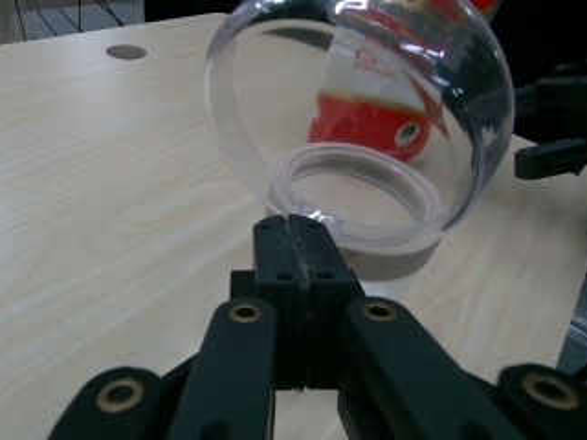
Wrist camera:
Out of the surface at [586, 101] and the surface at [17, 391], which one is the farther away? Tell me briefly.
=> It would be the surface at [586, 101].
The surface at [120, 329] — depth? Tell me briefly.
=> The surface at [120, 329] sits about 20.5cm away.
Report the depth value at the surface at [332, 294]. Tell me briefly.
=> It's 8.1cm away.
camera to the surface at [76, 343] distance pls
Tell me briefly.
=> Somewhere near 19.4cm.
